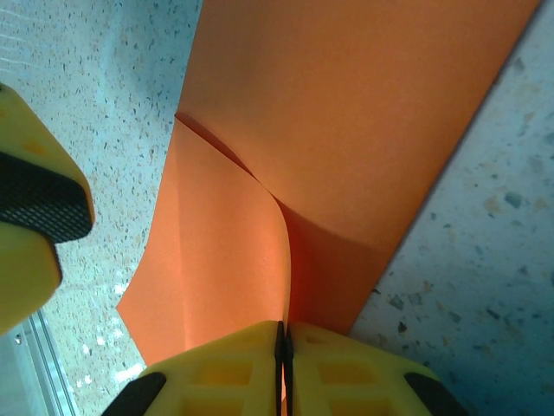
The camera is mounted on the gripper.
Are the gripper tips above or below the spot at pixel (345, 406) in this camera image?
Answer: above
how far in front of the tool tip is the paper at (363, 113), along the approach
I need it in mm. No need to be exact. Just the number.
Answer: 11
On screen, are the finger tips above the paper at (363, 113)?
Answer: no
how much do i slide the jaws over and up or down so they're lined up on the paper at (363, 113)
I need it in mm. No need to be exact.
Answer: right: 18, then up: 58
